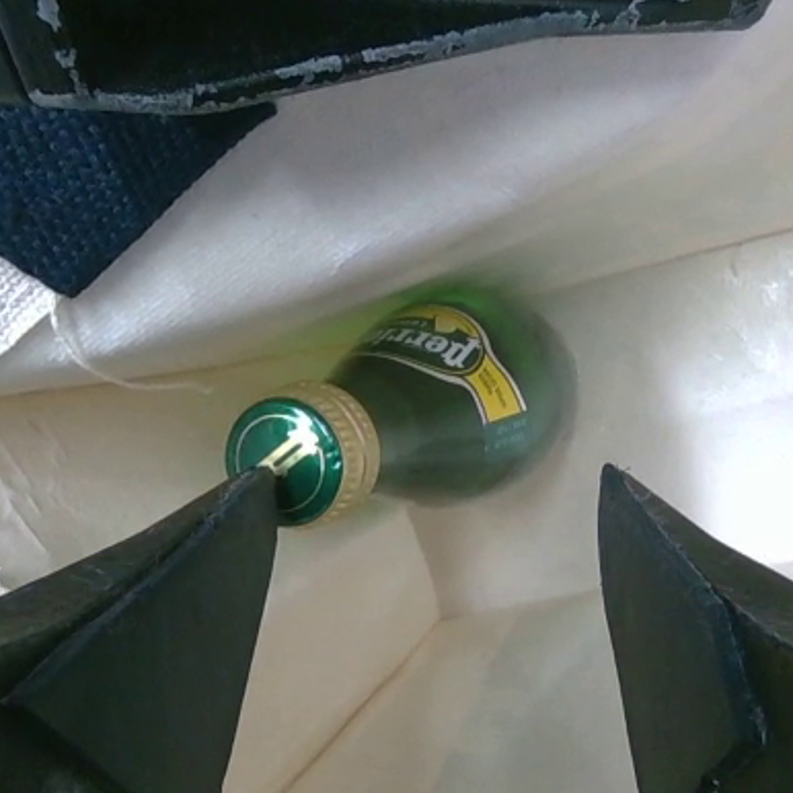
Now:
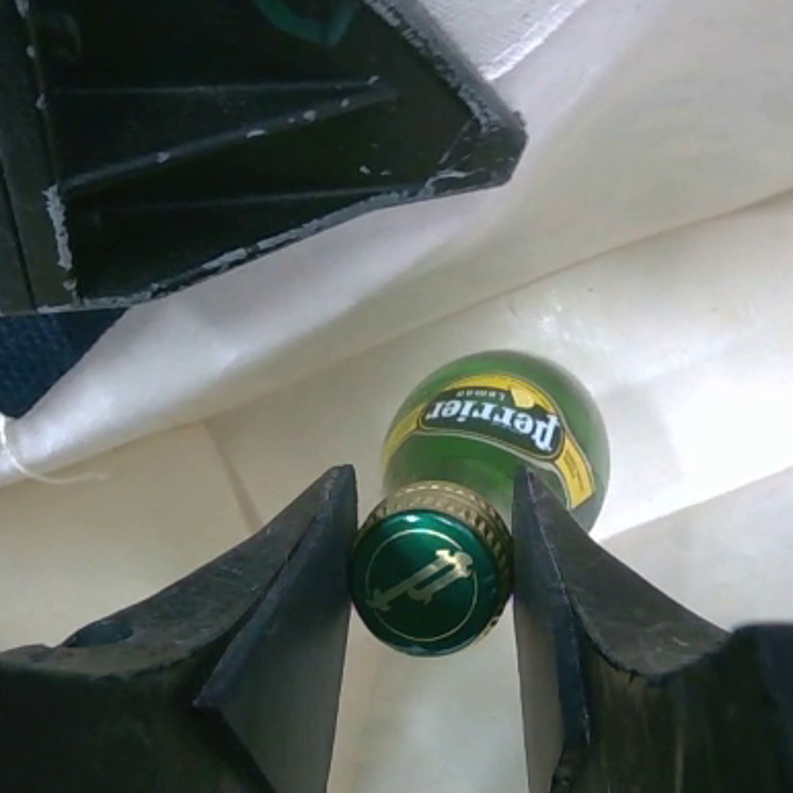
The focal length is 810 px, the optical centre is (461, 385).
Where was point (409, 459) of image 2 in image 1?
moved
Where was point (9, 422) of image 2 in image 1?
[61, 301]
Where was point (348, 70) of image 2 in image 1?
moved
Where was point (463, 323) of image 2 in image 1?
[671, 276]
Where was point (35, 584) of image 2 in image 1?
[124, 496]
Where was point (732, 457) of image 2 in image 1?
out of view
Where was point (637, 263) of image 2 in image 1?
out of view
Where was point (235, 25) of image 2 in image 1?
out of view
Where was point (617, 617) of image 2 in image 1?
on the gripper
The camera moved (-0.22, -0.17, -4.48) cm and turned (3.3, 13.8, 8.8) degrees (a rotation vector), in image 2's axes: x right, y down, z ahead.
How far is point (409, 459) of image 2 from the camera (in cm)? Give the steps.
Match in image 1: it moved, so can't triangulate
Estimated depth ≈ 17.6 cm
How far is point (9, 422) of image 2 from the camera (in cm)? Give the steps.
Match in image 1: (61, 301)
Lens distortion: small
Corrected for the turn = (61, 301) rotated by (-3.3, -13.8, -8.8) degrees = (-225, 427)
Disparity in x = -225 - 9 = -234 px
Pixels from centre = -225 - 461 = -686 px
Depth = (focal length × move right - pixels from centre × move ahead) / disparity = (810 × (-0.22) - (-686) × (-4.48)) / (-234) = (-178.2 - 3073.28) / (-234) = -3251.48 / (-234) = 13.9 cm
